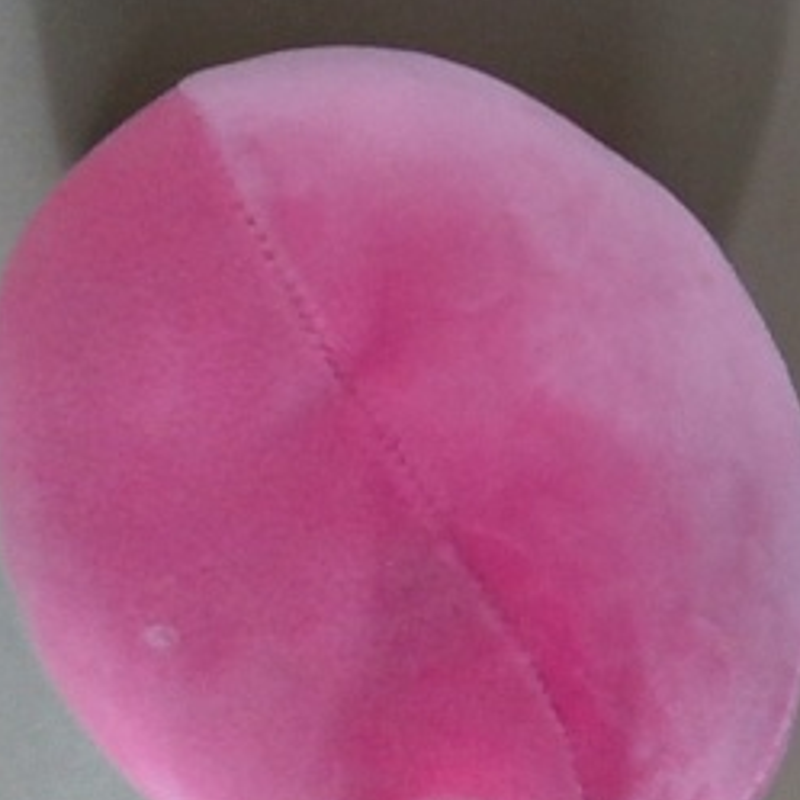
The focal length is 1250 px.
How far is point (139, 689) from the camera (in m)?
0.170
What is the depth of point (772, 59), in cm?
29.3
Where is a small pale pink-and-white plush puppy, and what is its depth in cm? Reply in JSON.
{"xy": [396, 441], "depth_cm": 16.5}
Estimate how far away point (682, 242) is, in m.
0.195
